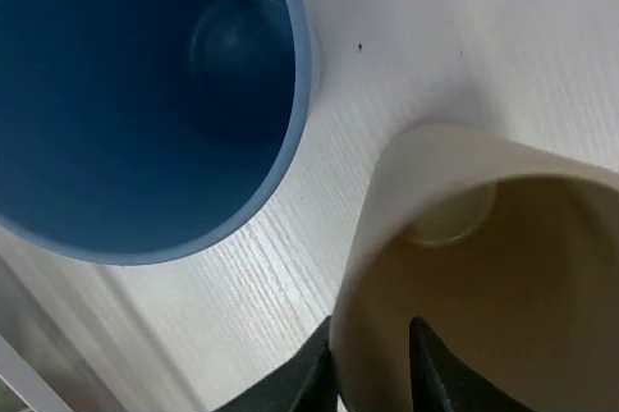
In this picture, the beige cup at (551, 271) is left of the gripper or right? Right, that's it.
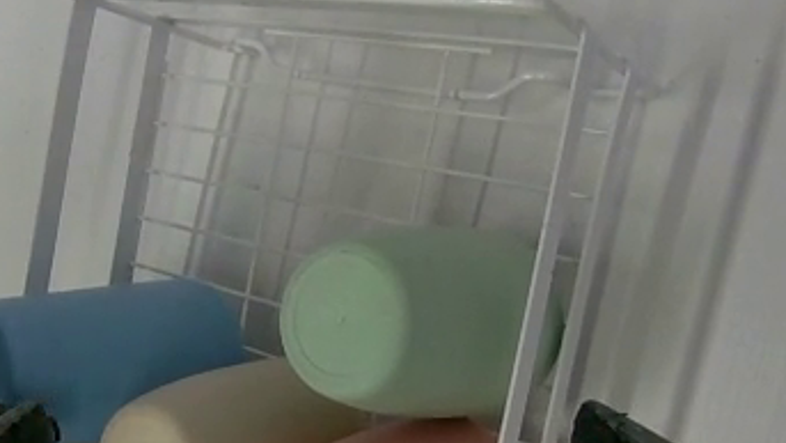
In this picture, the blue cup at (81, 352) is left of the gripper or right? Left, that's it.
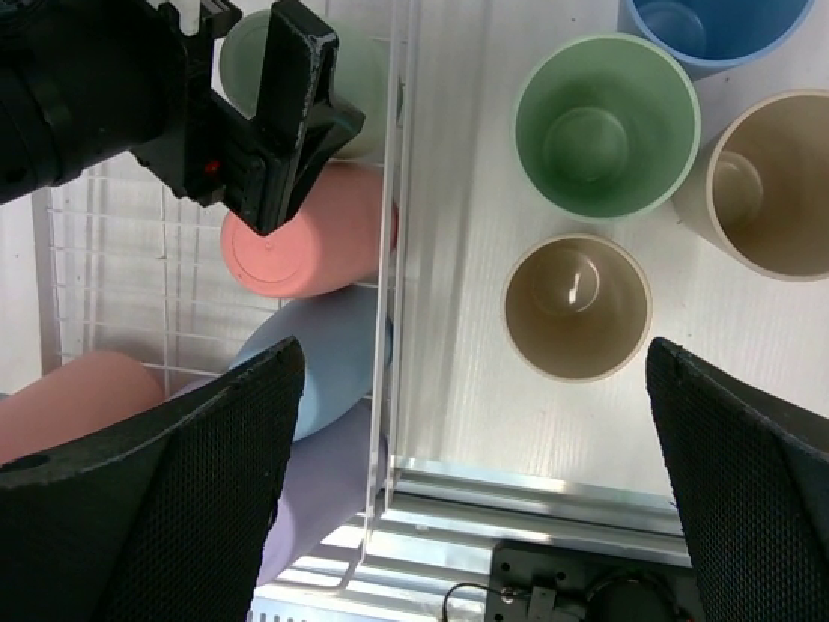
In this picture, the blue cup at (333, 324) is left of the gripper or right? Left, that's it.
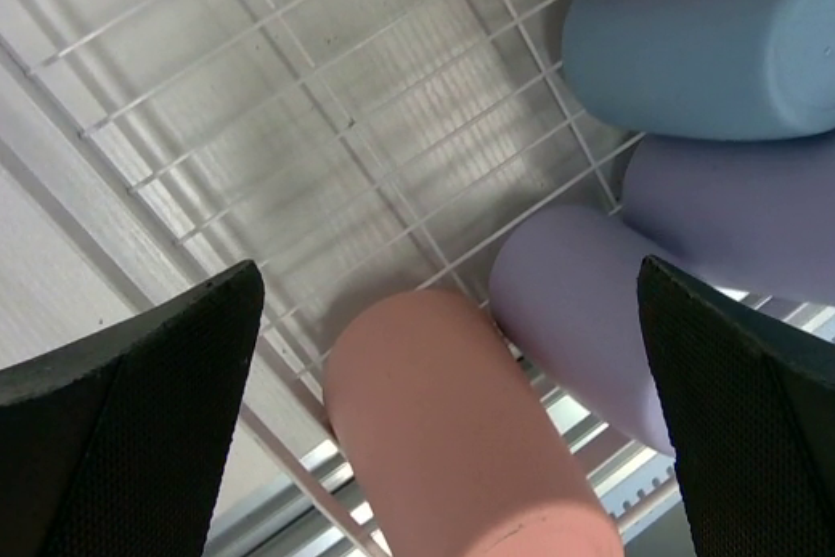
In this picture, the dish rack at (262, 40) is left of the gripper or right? Left, that's it.
